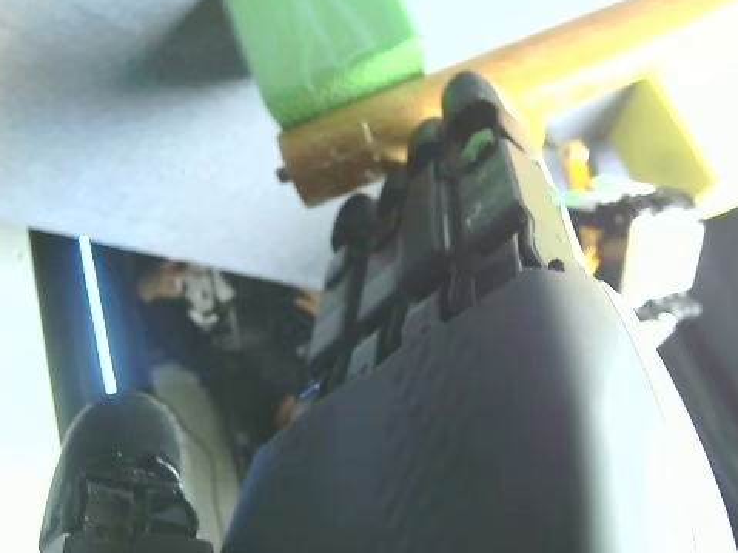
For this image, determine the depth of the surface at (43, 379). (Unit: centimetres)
40.1 centimeters
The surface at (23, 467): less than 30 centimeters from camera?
No
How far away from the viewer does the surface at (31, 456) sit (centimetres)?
38.0 centimeters
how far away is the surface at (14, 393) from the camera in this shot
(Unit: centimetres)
38.7 centimeters
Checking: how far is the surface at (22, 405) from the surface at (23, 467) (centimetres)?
4.6 centimeters
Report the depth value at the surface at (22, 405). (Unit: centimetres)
38.7 centimeters
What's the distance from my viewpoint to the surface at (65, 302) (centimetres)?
42.8 centimeters
